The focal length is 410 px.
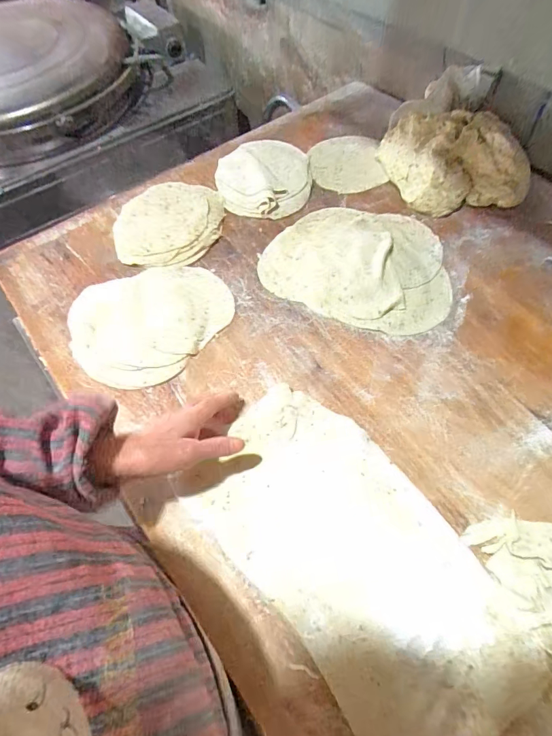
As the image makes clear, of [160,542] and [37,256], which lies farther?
[37,256]

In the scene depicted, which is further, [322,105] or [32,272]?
[322,105]

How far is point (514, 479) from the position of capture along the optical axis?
0.44m

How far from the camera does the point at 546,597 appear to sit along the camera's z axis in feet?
1.21

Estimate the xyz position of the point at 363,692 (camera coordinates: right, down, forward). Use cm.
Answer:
(7.4, 27.4, 34.4)

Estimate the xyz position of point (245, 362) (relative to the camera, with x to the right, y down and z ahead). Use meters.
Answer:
(-0.039, -0.007, 0.523)

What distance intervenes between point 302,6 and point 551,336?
818 mm

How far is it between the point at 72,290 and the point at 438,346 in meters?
0.52

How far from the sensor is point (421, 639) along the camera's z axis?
361 millimetres

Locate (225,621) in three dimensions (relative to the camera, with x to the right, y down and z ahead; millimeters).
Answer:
(-48, 240, 386)

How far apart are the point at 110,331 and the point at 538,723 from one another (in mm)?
585

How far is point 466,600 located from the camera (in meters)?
0.38

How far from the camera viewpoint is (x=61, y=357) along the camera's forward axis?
0.54 meters

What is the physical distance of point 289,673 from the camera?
362 millimetres

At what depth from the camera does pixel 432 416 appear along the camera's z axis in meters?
0.48

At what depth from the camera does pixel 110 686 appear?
0.20 m

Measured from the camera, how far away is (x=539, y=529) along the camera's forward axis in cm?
41.2

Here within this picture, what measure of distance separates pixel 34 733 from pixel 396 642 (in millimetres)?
304

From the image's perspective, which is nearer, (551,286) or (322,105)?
(551,286)

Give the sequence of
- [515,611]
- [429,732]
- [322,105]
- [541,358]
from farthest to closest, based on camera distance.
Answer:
[322,105], [541,358], [515,611], [429,732]

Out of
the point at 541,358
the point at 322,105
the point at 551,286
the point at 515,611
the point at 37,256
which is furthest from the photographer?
the point at 322,105

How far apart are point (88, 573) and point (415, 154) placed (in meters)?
0.69

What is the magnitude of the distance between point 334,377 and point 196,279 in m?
0.25
